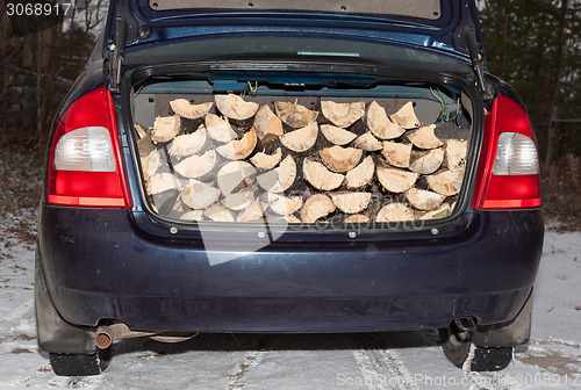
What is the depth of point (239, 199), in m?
2.746
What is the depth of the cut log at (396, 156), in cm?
299.0
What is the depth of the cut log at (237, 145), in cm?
285.9
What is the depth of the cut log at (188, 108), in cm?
300.6
